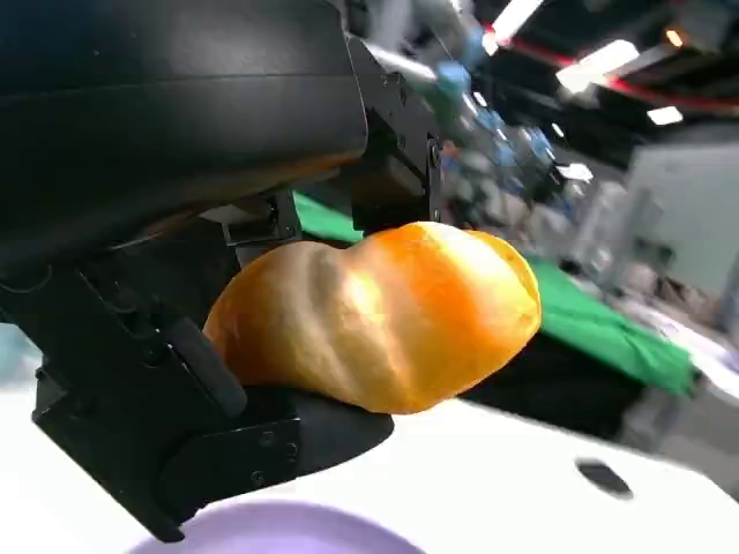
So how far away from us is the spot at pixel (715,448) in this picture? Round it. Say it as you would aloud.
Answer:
eighty-three centimetres
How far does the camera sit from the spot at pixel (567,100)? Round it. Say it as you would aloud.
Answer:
four hundred fifty-three centimetres
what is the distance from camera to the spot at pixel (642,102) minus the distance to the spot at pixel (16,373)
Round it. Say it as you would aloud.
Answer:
three hundred eighty-six centimetres
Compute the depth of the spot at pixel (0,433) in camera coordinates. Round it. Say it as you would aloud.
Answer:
twenty-six centimetres
